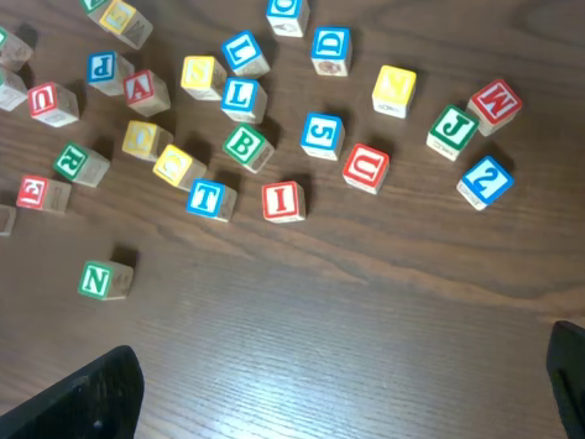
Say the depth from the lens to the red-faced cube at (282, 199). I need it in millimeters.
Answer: 337 millimeters
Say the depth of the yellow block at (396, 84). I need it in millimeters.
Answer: 334 millimeters
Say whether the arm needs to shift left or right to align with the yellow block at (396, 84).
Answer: right
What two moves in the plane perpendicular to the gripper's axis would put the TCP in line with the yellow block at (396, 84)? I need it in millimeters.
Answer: 53 millimeters to the right, then 35 millimeters up
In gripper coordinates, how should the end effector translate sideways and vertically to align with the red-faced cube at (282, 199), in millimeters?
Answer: 41 millimeters to the left, then 53 millimeters down
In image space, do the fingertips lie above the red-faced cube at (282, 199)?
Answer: no
